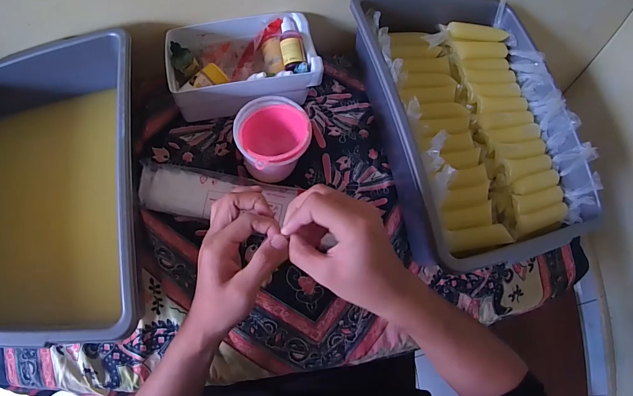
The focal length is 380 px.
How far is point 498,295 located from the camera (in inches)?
19.48

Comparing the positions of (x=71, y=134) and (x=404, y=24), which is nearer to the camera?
(x=71, y=134)

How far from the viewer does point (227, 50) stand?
51.7 centimetres

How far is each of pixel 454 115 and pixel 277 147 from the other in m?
0.26

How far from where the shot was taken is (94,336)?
0.948 feet

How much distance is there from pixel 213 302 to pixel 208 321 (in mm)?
22

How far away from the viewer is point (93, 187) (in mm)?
450

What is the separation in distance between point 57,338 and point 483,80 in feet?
2.11

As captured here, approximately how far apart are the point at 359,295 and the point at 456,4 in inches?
19.22

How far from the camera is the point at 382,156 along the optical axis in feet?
1.74

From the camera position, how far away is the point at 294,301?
0.45m

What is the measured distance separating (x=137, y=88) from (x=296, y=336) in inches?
16.21

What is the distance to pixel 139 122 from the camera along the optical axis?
48.9 centimetres

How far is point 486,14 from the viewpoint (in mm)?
552

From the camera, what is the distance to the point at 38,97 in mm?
446

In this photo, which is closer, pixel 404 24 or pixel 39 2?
pixel 39 2

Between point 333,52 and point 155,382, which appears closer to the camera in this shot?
point 155,382

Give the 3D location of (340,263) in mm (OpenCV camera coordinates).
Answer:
(20, 52, 301)

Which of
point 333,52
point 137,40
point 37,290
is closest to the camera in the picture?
point 37,290

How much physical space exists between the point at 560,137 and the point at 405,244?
11.63 inches

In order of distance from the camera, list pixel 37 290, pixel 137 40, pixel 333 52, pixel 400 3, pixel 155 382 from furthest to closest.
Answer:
pixel 333 52, pixel 400 3, pixel 137 40, pixel 37 290, pixel 155 382

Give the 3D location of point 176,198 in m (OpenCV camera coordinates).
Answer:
(-0.172, 0.001, 0.446)

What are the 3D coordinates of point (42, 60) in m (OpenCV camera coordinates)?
(-0.365, -0.193, 0.396)
